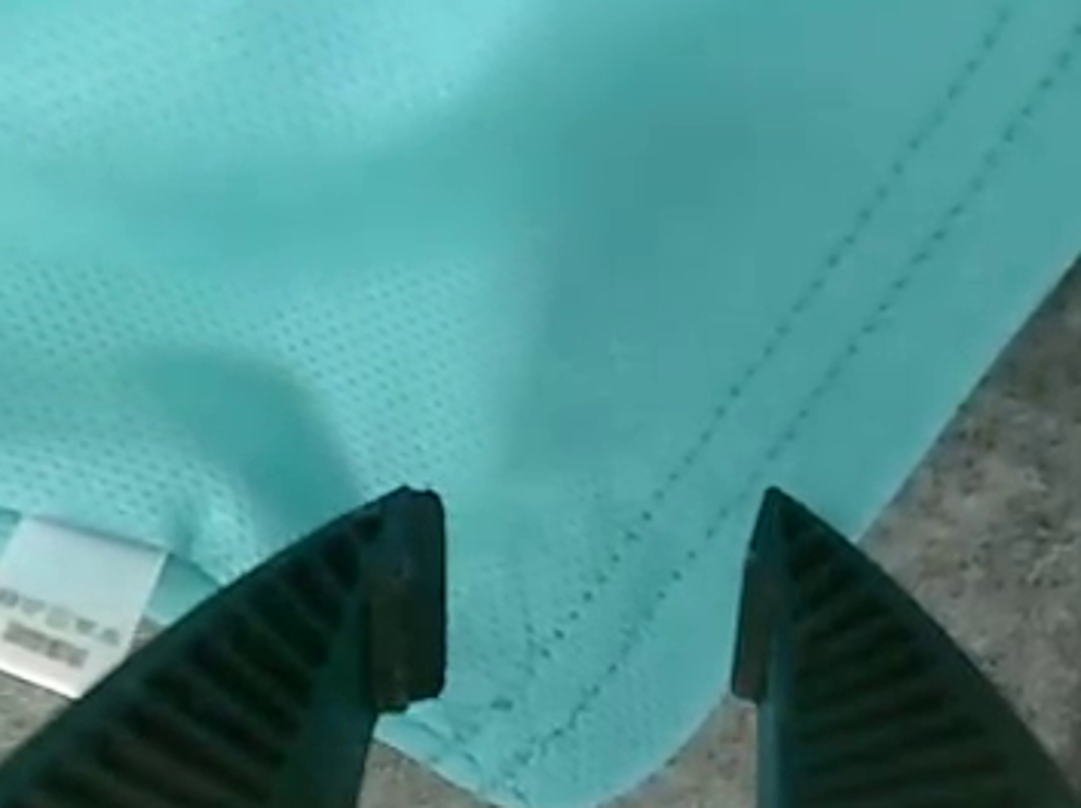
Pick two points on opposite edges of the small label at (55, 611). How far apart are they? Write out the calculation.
True size ≈ 1.8 cm
Edges: (27, 682), (88, 531)
Apparent size = √((88 − 27)² + (682 − 531)²) = 163 px
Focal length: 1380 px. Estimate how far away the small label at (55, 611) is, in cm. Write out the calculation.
Distance from the camera = focal length × true size ÷ apparent size = 1380 × 1.8 ÷ 163 = 15.2 cm
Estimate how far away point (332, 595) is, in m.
0.114
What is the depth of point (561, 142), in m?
0.136
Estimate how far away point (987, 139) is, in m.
0.134
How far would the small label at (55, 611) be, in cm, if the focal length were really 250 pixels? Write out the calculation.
Distance from the camera = focal length × true size ÷ apparent size = 250 × 1.8 ÷ 163 = 2.8 cm
